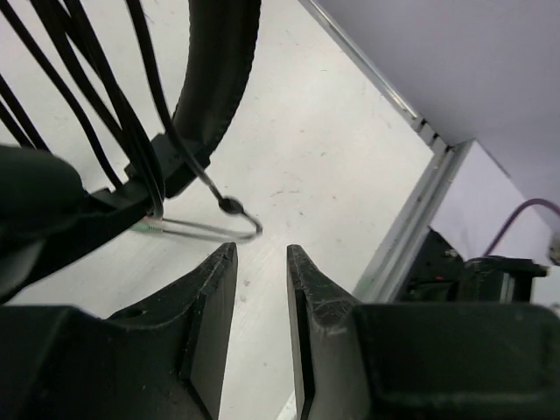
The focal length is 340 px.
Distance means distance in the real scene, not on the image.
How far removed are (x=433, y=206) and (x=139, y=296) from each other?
1.316 ft

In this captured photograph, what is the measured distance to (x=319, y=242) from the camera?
39.1cm

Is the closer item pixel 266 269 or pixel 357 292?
pixel 266 269

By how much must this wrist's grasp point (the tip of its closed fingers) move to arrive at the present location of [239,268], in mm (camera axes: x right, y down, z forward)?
(-29, 39, 197)

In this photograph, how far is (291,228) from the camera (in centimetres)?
38.0

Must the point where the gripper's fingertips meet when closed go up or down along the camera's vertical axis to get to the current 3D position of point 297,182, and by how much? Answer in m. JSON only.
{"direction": "up", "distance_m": 0.052}

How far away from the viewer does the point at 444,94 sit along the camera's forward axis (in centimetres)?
51.0

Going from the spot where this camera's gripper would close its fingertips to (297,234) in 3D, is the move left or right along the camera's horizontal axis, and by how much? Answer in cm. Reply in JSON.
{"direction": "right", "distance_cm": 3.2}

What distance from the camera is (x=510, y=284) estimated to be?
300 mm

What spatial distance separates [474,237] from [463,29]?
0.931 feet

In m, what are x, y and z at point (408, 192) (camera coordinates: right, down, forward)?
(0.183, -0.029, 0.465)

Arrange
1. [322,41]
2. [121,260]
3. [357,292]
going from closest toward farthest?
[121,260] < [357,292] < [322,41]

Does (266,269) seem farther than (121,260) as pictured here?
Yes

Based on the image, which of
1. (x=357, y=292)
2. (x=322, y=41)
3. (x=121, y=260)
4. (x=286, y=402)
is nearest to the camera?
(x=121, y=260)

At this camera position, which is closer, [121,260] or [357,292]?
[121,260]

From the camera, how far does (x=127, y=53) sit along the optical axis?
34.2 centimetres

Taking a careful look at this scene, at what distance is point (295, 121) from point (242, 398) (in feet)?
0.997

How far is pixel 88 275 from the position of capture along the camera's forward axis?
0.951ft

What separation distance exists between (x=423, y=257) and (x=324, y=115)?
0.224 metres

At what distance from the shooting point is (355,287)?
40.0 cm

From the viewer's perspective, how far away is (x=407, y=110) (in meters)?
0.525

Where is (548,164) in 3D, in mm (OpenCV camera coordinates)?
(413, -73, 510)

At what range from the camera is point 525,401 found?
29mm

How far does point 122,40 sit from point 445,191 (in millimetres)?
454

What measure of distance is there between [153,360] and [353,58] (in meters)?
0.516

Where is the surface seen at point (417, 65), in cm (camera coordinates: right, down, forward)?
(21.3, -21.8, 50.2)

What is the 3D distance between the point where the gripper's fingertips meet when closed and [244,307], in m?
0.207
